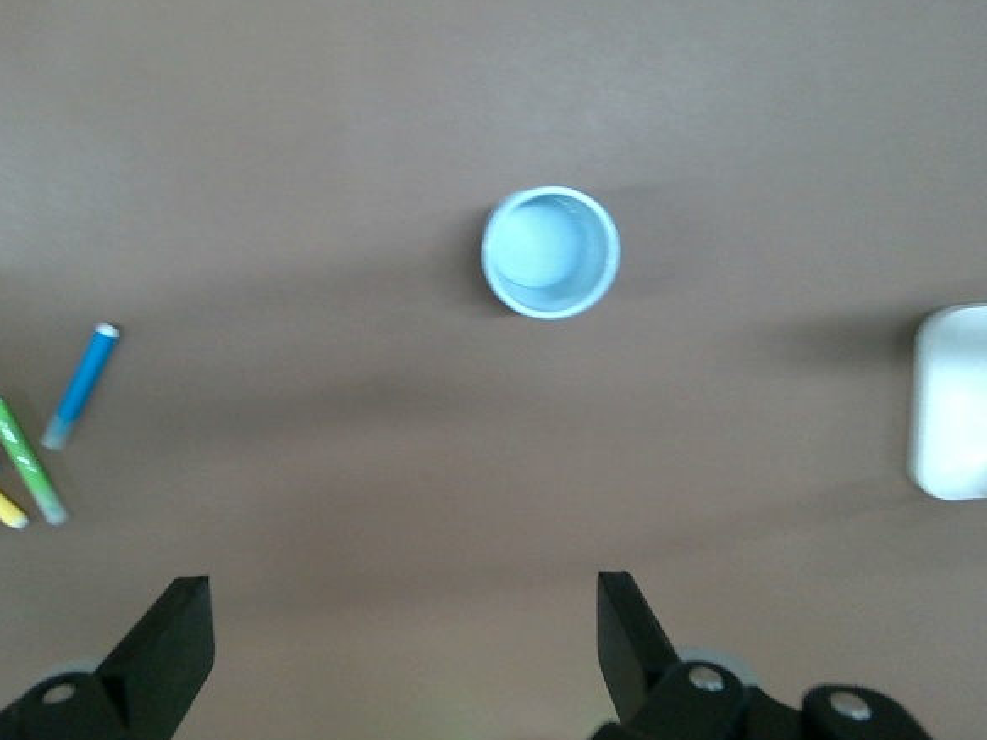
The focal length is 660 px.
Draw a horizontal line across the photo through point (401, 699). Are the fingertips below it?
no
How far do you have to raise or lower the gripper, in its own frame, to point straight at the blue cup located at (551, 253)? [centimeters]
9.3cm up
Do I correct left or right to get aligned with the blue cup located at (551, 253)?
right
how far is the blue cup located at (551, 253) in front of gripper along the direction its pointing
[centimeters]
roughly 37.6cm
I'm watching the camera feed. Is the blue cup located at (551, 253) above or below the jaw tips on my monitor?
above
